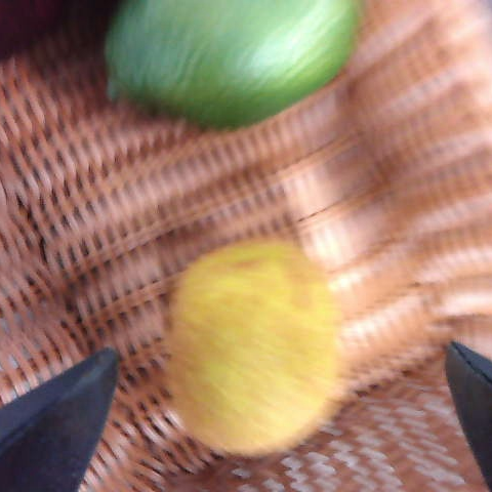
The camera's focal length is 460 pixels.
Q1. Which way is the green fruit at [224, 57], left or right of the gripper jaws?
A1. left

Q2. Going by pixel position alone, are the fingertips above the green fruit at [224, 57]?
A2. no

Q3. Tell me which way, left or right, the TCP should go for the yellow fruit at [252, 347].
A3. left

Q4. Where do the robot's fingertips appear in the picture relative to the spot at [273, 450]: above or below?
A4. above

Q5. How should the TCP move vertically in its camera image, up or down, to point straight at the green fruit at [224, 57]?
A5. up

